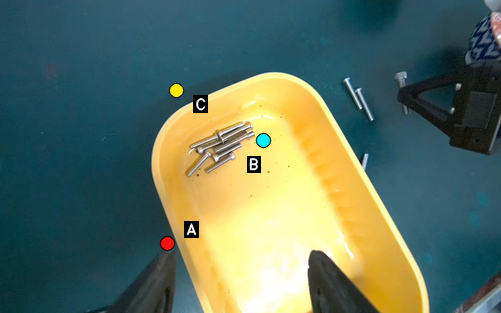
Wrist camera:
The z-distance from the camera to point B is 24.1cm.
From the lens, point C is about 23.8cm away.
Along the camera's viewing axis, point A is 20.8cm out.
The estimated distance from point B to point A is 14.2cm.
